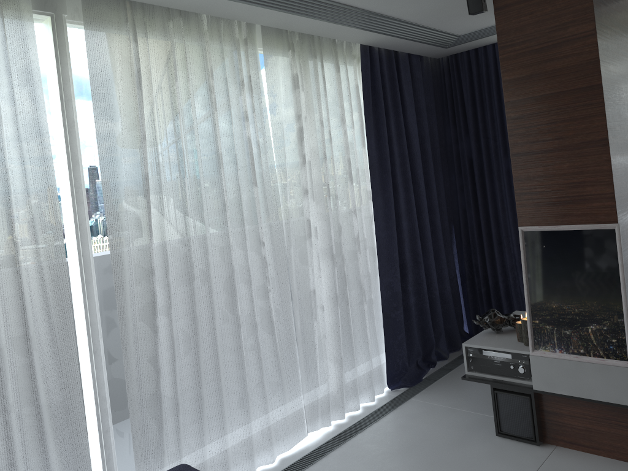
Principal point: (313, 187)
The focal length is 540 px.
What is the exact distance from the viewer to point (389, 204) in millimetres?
4095

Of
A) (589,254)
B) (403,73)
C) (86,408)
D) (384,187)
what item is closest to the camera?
(86,408)

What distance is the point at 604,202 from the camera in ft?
8.85

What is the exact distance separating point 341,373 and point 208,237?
4.44 feet

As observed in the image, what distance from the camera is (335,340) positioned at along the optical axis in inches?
141

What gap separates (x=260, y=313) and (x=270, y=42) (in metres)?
1.65

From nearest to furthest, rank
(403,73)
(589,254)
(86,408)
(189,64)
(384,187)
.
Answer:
(86,408), (589,254), (189,64), (384,187), (403,73)

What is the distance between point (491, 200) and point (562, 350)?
187 centimetres

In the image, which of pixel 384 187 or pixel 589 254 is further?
pixel 384 187

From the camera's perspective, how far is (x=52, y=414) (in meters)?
2.33

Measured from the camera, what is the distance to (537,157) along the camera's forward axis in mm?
2902

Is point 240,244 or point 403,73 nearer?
point 240,244

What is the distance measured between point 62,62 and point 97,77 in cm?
18

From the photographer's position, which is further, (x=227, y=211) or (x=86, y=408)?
(x=227, y=211)

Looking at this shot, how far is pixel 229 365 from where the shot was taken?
2971 millimetres

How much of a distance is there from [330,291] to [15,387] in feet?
6.24

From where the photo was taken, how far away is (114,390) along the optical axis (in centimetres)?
269

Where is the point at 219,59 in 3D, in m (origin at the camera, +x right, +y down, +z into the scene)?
(-0.54, -0.73, 3.07)

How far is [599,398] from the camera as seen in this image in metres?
2.73

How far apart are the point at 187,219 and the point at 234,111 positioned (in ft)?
2.39

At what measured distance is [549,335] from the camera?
2.90 metres

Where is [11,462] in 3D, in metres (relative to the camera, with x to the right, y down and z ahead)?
(-1.21, 1.10, 2.17)

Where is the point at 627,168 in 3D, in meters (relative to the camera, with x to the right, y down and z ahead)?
(1.66, -0.10, 2.88)
